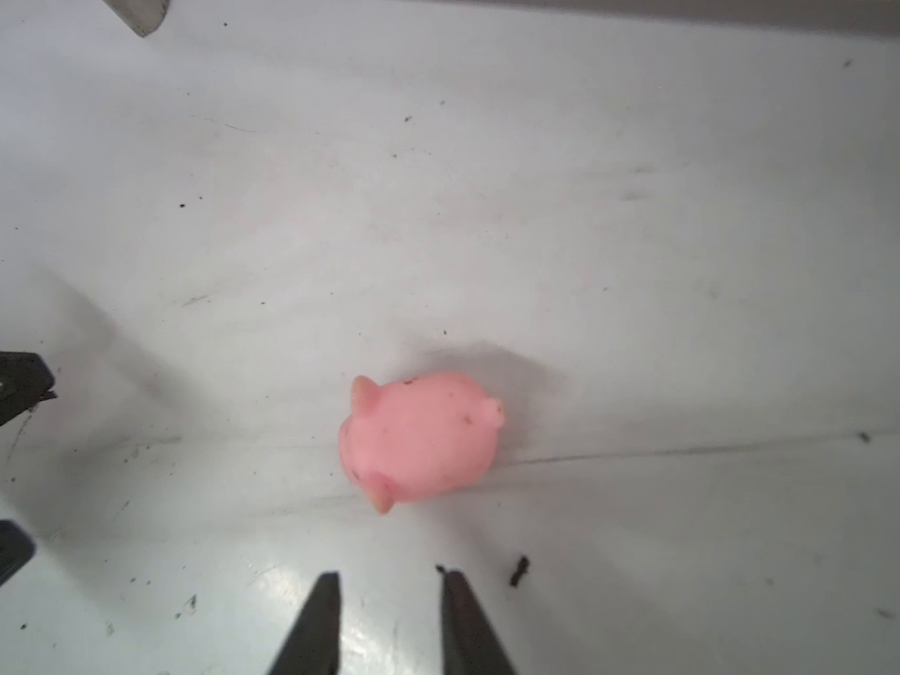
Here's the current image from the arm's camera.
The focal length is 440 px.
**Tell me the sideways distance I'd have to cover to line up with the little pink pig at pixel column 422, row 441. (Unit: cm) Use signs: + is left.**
-1.0

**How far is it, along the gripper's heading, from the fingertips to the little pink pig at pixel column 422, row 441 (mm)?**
27

